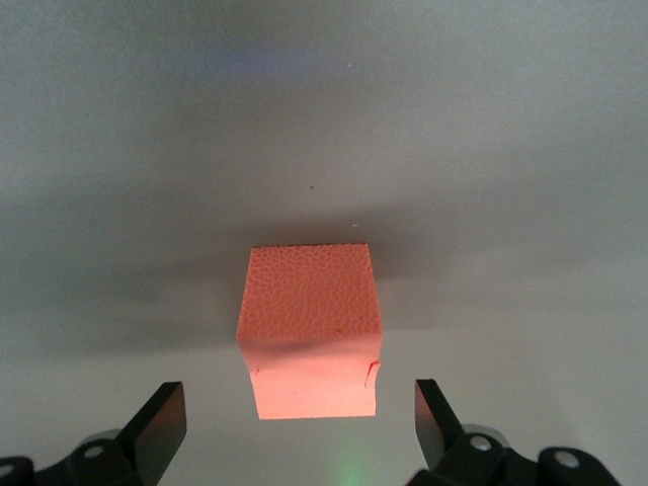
What lateral and vertical jog brings the TCP onto the line toward the orange block at (311, 328)? Report lengths in centimetres. Format: JSON Positive means left and down. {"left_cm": -0.4, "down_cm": -2.4}
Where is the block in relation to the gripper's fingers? The block is resting on the grey surface, ahead of and between the two open fingers.
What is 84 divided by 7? 12
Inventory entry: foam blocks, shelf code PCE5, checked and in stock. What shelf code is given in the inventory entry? PCE5
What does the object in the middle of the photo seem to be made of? It seems to be made of soft foam or sponge.
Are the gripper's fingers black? Yes, they are black.
